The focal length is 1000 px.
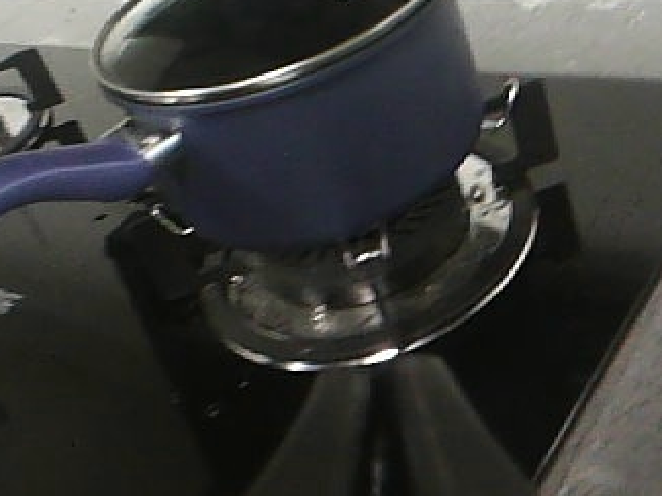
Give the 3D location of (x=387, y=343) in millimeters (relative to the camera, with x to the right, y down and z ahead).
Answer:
(25, 42, 452)

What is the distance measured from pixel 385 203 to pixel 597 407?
0.385 ft

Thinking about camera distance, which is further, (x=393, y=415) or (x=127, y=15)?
(x=127, y=15)

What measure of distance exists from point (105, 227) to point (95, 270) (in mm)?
42

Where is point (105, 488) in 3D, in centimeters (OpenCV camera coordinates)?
(-9.7, 10.3, 45.1)

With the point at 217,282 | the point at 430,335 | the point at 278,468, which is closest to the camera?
the point at 278,468

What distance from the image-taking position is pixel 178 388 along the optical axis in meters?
0.49

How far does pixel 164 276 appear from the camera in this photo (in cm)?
54.2

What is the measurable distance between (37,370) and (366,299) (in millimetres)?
181

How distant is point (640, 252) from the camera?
45.2cm

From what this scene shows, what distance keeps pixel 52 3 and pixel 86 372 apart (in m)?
0.57

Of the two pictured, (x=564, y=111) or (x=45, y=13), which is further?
(x=45, y=13)

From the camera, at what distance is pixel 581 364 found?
0.41 metres

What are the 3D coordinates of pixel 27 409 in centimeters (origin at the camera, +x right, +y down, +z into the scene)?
(-14.7, 7.8, 50.9)

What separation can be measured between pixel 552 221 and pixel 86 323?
0.25 meters

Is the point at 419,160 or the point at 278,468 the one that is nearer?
the point at 278,468

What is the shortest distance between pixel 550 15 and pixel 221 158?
13.11 inches

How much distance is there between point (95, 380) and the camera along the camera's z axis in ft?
1.67

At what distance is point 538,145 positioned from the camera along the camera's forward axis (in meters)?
0.50

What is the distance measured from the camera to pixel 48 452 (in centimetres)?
48.1

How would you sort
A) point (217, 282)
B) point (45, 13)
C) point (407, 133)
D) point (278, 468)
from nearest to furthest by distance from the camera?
point (278, 468), point (407, 133), point (217, 282), point (45, 13)

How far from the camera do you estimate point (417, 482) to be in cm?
8.6

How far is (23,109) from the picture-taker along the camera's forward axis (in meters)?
0.78
